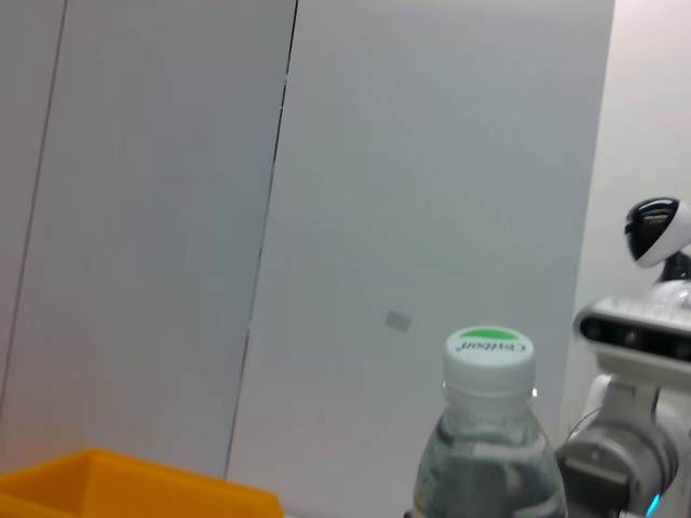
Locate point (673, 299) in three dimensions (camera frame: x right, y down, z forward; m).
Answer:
(0.901, 0.101, 1.787)

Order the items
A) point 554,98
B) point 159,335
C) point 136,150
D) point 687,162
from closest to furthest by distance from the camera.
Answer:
point 136,150 → point 159,335 → point 554,98 → point 687,162

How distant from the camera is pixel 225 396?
838mm

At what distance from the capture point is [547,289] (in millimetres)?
777

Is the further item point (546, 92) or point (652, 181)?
point (652, 181)

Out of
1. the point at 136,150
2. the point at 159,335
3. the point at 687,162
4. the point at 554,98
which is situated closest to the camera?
the point at 136,150

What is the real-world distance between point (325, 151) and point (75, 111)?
1.259 ft

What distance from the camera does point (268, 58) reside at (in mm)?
828

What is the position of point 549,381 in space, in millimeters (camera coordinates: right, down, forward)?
(246, 140, 772)

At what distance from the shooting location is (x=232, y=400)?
860 mm

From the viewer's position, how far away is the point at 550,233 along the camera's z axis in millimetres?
779

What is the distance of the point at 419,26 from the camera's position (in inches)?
32.92

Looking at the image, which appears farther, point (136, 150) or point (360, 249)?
point (360, 249)

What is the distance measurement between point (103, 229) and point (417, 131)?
41.8 centimetres

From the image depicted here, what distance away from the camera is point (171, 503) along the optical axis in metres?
0.562

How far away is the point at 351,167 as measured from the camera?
84.5 centimetres

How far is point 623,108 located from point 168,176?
227.1 centimetres

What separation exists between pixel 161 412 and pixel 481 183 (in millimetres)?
454

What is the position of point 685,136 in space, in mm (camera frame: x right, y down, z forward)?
(1271, -461, 2435)

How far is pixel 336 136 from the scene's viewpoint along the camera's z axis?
2.797 ft

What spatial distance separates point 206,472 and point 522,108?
590 millimetres

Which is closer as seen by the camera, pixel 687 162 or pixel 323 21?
pixel 323 21

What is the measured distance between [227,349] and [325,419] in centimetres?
15.3
